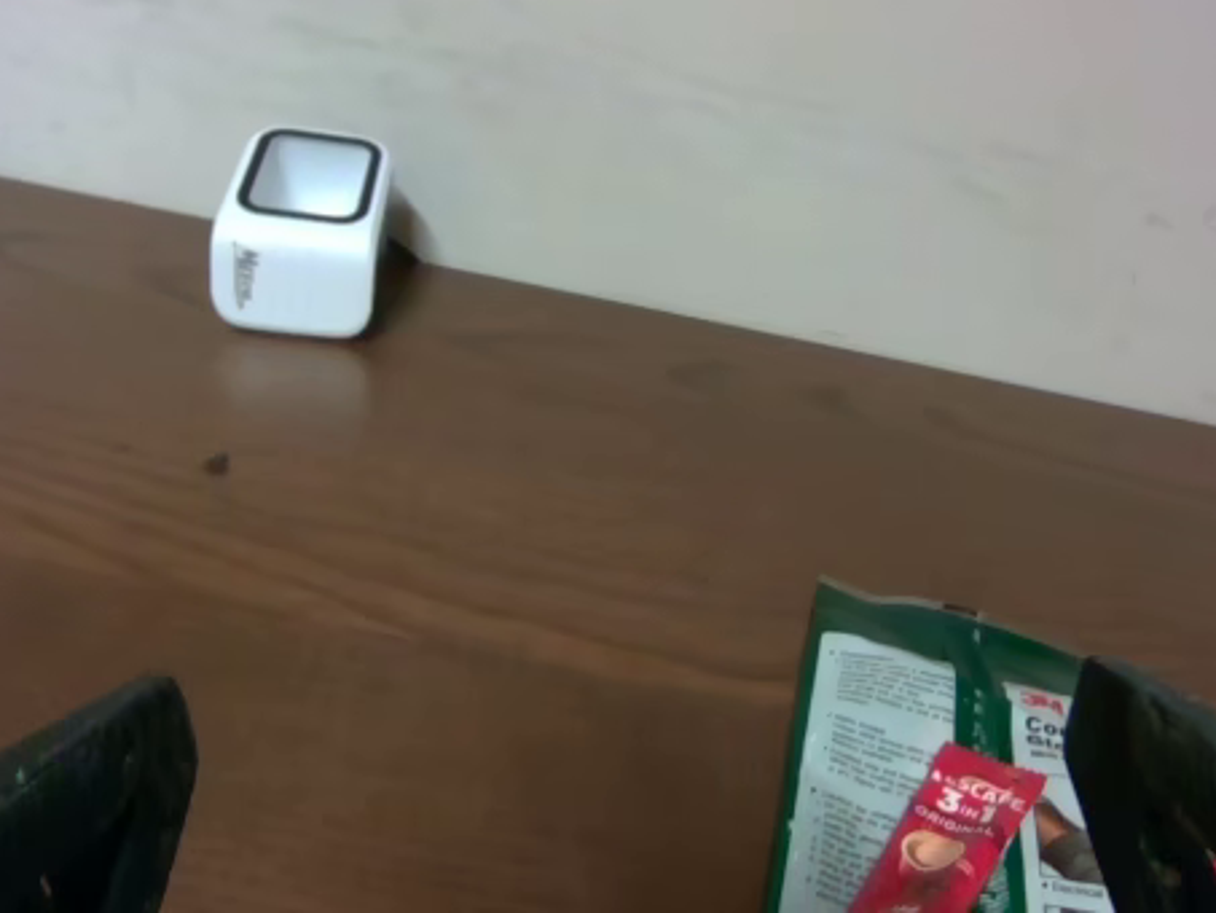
**With pixel rows counted downward from the top edge, which has the smaller row number, the package at (x=924, y=680) or the white barcode scanner at (x=296, y=229)?**
the white barcode scanner

**Of the statements the packet at (x=973, y=804) is nearer or the white barcode scanner at (x=296, y=229) is nearer, regarding closeness to the lens, which one is an error?**
the white barcode scanner is nearer

**Which side of the packet at (x=973, y=804) needs a block so the white barcode scanner at (x=296, y=229) can't slide sideways into it, right or left, from the camera's view?**
left

**Pushing the white barcode scanner at (x=296, y=229) in a straight line until it touches the package at (x=924, y=680): which way does the white barcode scanner at (x=296, y=229) travel in the camera's view, left or right?**
right

